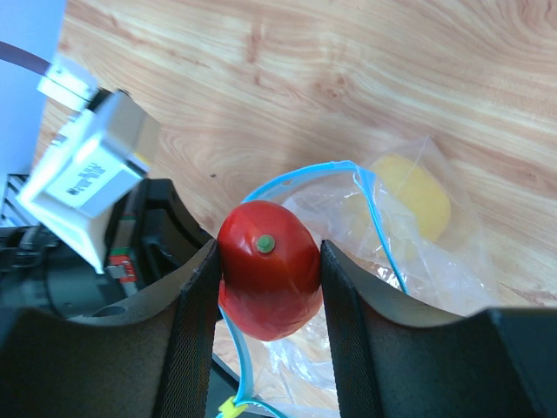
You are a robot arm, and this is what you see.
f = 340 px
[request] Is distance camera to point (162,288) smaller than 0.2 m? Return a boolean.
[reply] True
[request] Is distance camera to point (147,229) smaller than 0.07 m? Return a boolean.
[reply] False
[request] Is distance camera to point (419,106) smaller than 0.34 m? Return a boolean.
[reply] True
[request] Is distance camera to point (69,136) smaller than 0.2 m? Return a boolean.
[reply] True
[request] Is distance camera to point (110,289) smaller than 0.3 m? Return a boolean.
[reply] True
